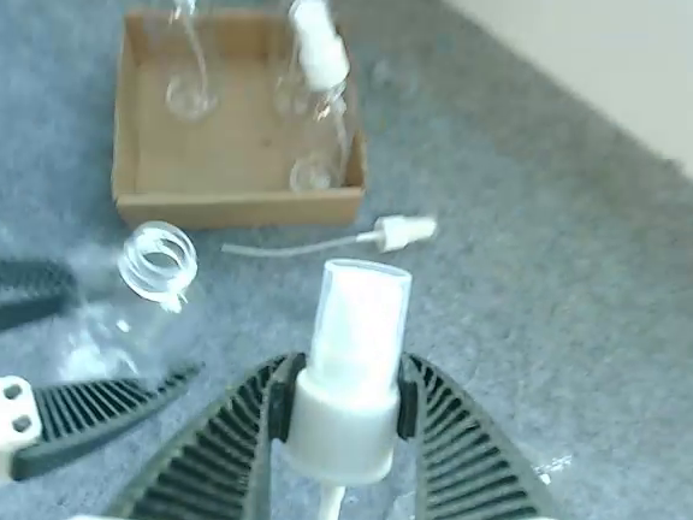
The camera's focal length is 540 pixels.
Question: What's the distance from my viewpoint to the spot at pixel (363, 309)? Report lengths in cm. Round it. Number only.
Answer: 11

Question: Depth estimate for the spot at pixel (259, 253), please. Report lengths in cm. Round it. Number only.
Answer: 37

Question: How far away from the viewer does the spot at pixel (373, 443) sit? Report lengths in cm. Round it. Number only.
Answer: 11

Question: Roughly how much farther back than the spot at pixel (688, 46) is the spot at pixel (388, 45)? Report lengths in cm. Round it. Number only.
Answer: 9

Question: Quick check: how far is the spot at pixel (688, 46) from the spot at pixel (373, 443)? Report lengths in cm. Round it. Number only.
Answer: 38

